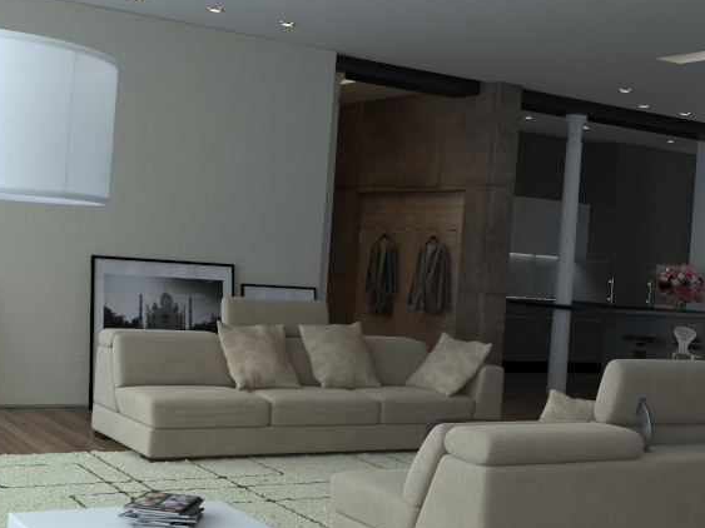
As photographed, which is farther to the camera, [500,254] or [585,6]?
[500,254]

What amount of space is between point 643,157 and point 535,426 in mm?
11081

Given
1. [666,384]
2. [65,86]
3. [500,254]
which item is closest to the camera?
[65,86]

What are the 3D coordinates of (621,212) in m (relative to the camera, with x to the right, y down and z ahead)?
(3.48, -0.67, 14.37)

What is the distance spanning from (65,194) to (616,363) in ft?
8.15

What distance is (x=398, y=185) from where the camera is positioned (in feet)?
38.1

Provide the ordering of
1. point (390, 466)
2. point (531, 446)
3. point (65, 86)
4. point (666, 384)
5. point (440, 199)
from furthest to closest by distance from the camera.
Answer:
point (440, 199)
point (390, 466)
point (666, 384)
point (531, 446)
point (65, 86)

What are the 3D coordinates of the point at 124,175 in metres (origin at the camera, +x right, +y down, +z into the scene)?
(-1.73, -0.67, 8.42)

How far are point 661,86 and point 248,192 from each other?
3.89 metres

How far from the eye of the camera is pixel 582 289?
14692mm

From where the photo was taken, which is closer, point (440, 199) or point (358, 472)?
point (358, 472)

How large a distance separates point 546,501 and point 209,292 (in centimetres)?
523

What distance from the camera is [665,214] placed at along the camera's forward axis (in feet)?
48.6

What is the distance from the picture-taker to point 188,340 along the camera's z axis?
23.2 feet

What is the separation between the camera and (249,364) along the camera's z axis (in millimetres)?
7004

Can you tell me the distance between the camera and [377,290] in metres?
11.8

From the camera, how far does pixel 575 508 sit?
13.1 feet

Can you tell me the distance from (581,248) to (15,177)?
1263 centimetres

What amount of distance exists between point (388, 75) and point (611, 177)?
17.5 ft

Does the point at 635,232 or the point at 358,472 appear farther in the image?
the point at 635,232

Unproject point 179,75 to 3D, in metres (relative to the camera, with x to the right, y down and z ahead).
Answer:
(-1.35, -1.47, 8.63)

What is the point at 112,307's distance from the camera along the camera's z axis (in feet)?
27.3

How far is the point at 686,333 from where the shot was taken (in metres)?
11.9
